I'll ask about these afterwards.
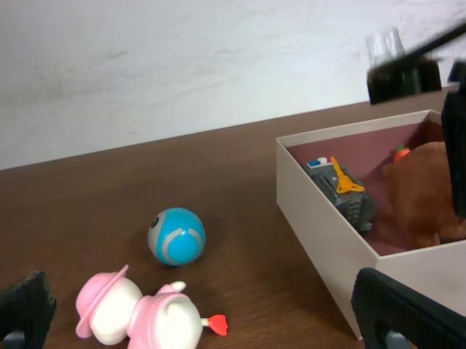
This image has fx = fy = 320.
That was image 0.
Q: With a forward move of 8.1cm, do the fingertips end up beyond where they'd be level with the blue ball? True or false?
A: false
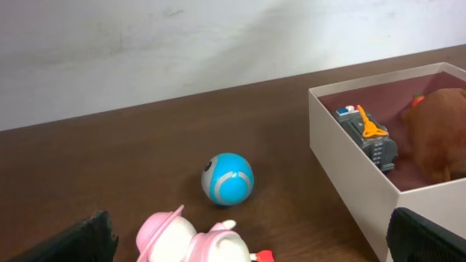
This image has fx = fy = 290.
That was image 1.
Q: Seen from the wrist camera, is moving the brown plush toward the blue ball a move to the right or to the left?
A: left
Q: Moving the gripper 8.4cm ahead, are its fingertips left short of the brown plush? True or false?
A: true
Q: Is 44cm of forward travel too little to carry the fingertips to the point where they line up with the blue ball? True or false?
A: false
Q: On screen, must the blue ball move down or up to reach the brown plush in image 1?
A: up
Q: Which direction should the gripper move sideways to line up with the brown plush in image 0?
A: right
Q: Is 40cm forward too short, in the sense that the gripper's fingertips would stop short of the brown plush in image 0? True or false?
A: false
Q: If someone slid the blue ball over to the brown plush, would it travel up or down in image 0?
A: up
